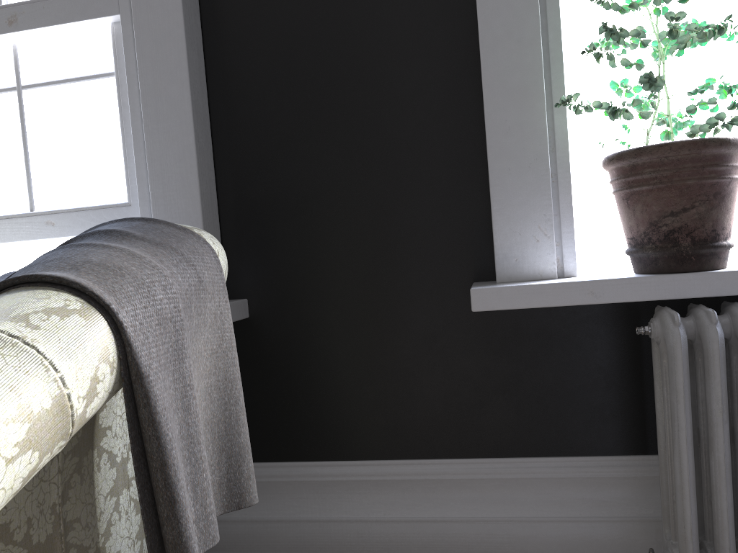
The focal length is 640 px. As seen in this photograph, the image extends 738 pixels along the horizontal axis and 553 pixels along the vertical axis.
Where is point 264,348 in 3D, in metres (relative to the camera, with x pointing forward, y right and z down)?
(2.24, -0.37, 0.21)

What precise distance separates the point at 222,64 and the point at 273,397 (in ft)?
3.84

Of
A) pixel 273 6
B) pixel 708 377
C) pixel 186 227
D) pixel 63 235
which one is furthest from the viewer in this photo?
pixel 63 235

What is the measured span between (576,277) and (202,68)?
4.65ft

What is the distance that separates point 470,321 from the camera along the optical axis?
2098mm

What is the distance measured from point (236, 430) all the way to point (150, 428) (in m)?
0.34

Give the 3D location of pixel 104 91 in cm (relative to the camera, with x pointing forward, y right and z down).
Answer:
(226, -93, -70)

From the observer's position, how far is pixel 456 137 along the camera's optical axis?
2.07 meters

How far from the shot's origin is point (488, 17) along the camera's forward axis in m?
1.89

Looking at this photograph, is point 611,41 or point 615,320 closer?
point 611,41

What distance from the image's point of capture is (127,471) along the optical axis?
48.5 inches

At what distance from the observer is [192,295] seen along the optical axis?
108 cm

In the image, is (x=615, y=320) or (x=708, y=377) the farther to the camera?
(x=615, y=320)

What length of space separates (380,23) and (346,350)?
109 cm

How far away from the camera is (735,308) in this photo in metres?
1.67

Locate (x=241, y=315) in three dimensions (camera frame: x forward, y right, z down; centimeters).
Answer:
(217, -43, 9)

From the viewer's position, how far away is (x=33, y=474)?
0.72m

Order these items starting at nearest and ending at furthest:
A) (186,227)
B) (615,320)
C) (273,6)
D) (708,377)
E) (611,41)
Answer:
(186,227) < (708,377) < (611,41) < (615,320) < (273,6)

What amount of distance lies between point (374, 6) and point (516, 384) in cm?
132

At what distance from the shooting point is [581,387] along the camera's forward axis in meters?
2.05

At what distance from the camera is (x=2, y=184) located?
7.73ft

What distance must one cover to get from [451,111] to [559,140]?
0.37 metres

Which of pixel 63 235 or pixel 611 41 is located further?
pixel 63 235
